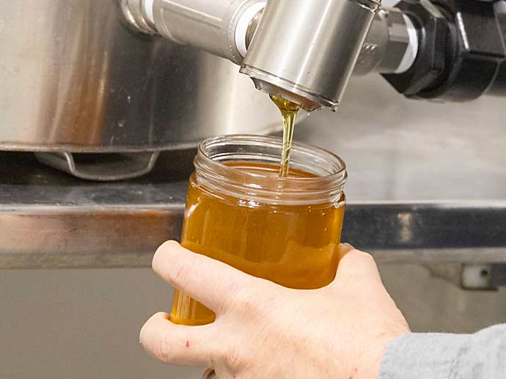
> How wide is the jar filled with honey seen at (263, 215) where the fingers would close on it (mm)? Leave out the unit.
90
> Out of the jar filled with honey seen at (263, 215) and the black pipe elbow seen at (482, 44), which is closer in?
jar filled with honey
